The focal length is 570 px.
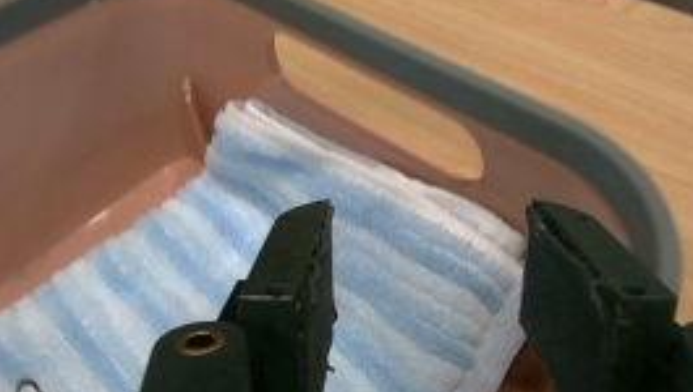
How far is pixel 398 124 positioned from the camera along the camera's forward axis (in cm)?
25.7

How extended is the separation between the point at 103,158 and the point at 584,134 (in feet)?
0.565

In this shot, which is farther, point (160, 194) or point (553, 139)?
point (160, 194)

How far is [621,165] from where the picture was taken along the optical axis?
116 mm

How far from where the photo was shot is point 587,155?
4.83 inches

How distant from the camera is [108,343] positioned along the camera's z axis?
19.1cm

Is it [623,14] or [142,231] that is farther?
[623,14]

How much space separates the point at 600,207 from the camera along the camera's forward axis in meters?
0.124

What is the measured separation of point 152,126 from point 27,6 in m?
0.062

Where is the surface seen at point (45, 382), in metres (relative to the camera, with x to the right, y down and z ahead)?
(-0.095, 0.060, 0.184)

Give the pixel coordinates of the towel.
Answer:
(223, 291)

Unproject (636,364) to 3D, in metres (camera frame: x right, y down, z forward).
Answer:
(0.037, 0.021, 0.068)

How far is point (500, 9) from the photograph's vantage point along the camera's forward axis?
31.3 centimetres

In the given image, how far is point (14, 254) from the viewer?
20.9 cm

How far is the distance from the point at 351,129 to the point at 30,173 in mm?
111

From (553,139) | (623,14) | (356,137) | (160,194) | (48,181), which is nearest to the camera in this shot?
(553,139)

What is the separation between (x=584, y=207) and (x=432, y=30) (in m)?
0.196

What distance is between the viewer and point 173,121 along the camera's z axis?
230mm
